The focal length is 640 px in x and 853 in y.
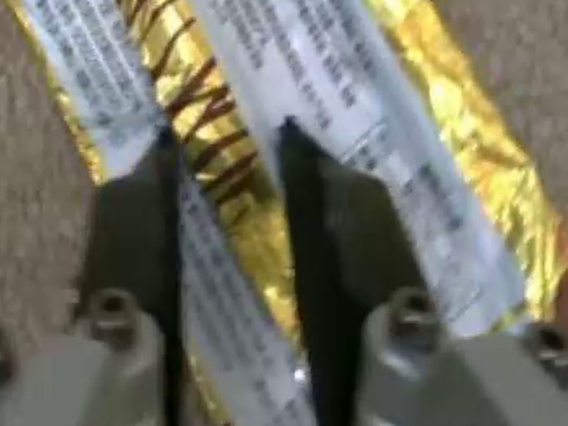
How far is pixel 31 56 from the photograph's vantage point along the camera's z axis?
4.97 inches

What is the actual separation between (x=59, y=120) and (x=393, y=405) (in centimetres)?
7.9

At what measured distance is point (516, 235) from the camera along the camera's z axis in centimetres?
13.4

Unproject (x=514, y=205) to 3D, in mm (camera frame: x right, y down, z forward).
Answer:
(44, -1, 134)

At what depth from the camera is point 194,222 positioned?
126mm

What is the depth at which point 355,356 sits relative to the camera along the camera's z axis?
96mm

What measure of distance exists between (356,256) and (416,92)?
4.2cm

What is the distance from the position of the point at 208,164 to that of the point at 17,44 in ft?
0.148

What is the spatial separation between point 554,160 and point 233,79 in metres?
0.068

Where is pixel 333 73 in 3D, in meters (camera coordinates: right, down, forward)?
(0.009, -0.021, 0.130)

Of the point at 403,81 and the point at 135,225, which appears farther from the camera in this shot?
the point at 403,81

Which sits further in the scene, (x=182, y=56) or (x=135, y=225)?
(x=182, y=56)

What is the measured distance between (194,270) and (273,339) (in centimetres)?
1.9

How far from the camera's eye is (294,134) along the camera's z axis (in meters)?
0.126

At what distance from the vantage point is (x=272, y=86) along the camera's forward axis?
0.127 metres

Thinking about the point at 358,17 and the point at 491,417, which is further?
the point at 358,17

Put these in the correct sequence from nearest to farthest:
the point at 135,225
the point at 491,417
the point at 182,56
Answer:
the point at 491,417, the point at 135,225, the point at 182,56

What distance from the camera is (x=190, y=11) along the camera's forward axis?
0.400ft

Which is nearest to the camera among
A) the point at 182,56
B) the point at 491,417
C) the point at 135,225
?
the point at 491,417

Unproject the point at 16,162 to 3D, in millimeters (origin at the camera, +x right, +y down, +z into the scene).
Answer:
(-56, -8, 126)

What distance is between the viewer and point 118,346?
8.4 cm

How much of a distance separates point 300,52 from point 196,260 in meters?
0.037

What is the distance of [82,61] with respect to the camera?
0.402 ft
